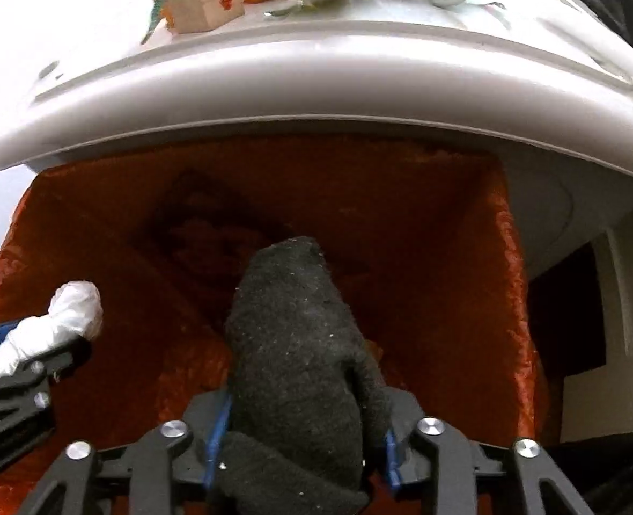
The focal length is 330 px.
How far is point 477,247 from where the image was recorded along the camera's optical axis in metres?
0.159

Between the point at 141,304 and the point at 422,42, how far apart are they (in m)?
0.375

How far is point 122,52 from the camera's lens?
192 millimetres

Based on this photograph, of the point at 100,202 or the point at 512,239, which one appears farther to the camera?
the point at 100,202

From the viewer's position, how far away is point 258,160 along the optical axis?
0.192m

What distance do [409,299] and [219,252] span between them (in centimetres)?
17.5

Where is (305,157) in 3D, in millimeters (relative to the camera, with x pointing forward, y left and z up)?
(185, 6, 58)

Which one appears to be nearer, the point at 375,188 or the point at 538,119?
the point at 538,119

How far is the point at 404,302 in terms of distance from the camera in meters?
0.286

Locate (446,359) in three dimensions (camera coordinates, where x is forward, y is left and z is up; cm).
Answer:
(18.8, -8.1, -6.2)

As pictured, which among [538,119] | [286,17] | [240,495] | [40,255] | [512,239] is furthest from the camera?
[40,255]

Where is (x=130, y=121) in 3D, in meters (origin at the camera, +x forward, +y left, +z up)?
(0.143, 0.096, 0.074)

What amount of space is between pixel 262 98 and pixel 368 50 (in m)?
0.050

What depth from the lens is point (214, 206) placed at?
0.781ft

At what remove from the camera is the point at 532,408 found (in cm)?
9.9

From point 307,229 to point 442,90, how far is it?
0.502 ft

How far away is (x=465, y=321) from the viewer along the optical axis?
0.545ft

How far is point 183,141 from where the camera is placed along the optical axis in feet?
0.609

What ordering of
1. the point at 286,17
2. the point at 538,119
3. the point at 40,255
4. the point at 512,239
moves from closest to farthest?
the point at 538,119 < the point at 512,239 < the point at 286,17 < the point at 40,255

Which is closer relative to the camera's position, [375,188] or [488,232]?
[488,232]

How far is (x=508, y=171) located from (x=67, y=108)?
27.3 centimetres

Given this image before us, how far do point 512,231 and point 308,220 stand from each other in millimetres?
143

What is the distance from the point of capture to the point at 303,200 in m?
0.221
